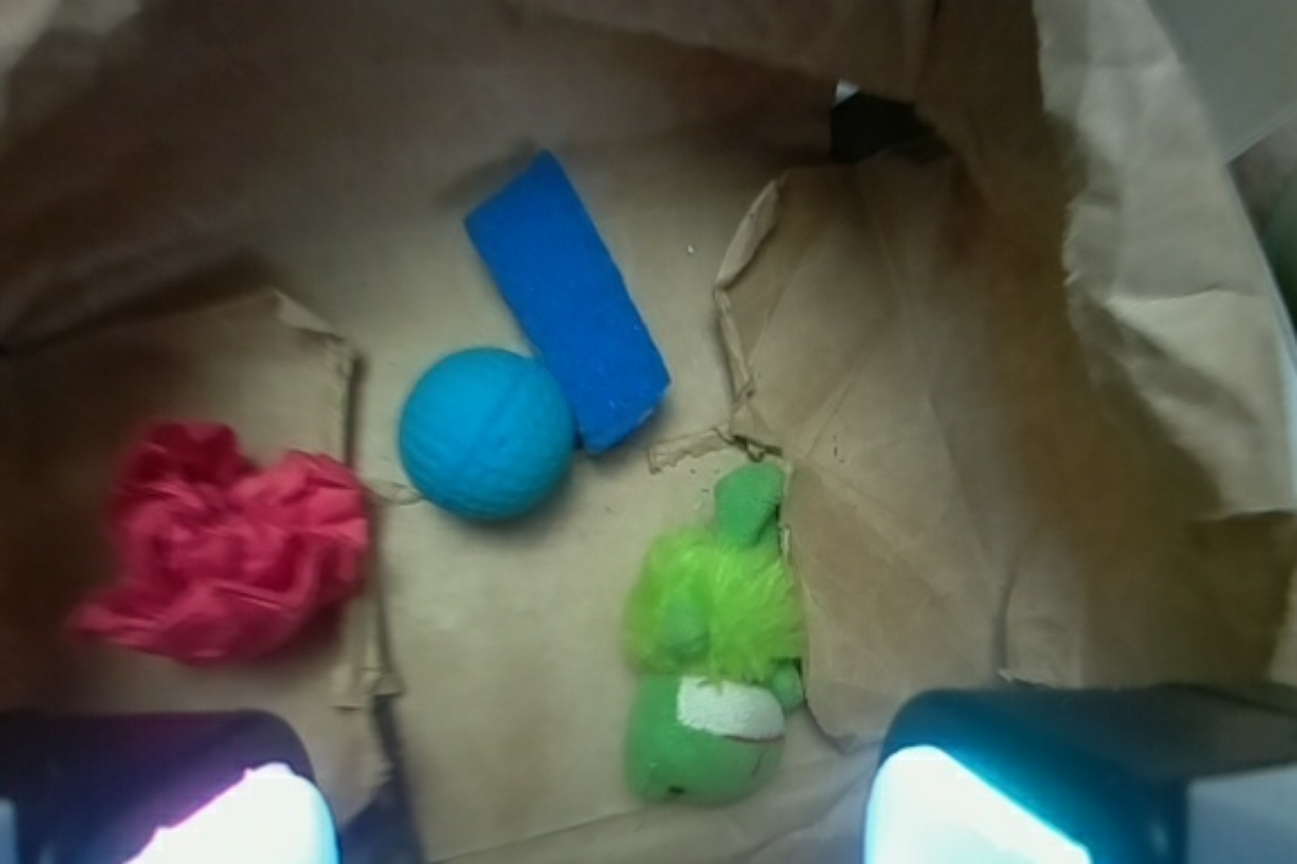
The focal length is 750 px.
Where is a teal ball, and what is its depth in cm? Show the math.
Location: (483, 432)
Opposite edges: (398, 435), (574, 435)
Size in pixels = 574 - 398 = 176 px
Real size ≈ 3.8 cm
Distance from the camera = focal length · real size / size in pixels = 750 · 3.8 / 176 = 16.2 cm
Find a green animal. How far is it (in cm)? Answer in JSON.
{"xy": [716, 650], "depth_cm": 15.8}
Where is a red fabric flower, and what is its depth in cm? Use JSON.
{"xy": [226, 540], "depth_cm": 14.3}
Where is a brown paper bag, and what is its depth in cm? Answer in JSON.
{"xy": [975, 400], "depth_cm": 18.8}
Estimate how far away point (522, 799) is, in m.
0.181
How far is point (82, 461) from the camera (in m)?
0.185
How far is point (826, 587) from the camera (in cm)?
18.3
